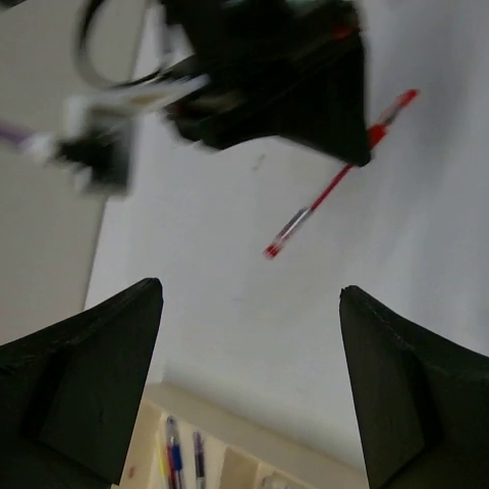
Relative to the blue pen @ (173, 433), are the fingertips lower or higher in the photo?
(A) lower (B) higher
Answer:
B
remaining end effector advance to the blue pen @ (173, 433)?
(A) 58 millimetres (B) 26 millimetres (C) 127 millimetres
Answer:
A
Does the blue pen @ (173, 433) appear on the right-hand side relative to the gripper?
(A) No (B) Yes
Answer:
A
